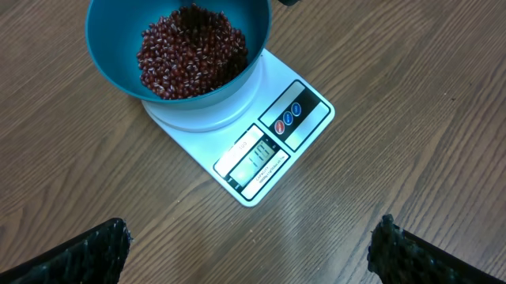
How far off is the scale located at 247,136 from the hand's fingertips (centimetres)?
About 19.1 cm.
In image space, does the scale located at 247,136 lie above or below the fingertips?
Above.
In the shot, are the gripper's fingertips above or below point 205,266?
Above.
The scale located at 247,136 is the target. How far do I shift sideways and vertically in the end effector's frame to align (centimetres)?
0.8 cm left, then 4.6 cm down.
